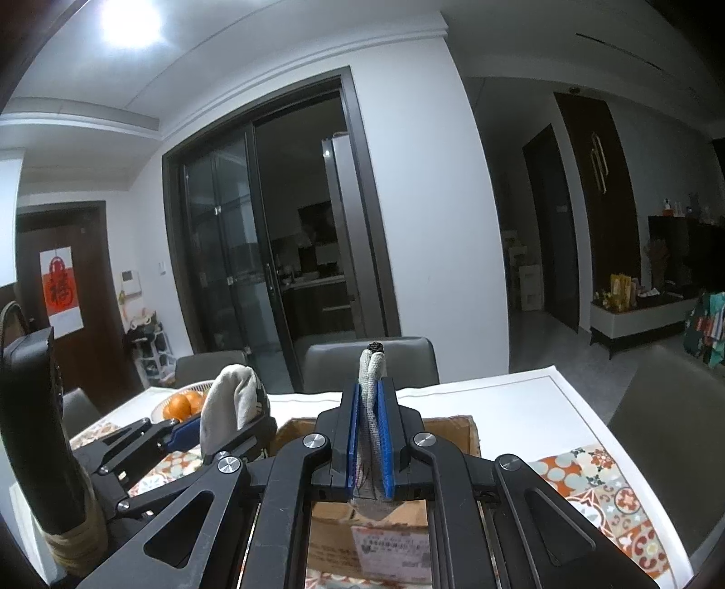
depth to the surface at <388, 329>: 1.50 metres
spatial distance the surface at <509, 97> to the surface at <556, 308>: 2.35 metres
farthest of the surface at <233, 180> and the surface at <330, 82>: the surface at <233, 180>
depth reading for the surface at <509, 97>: 1.78 metres
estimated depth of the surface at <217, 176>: 1.57 metres
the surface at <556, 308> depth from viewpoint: 2.72 metres
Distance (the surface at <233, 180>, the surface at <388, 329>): 1.39 metres
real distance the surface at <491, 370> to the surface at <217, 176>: 2.15 metres
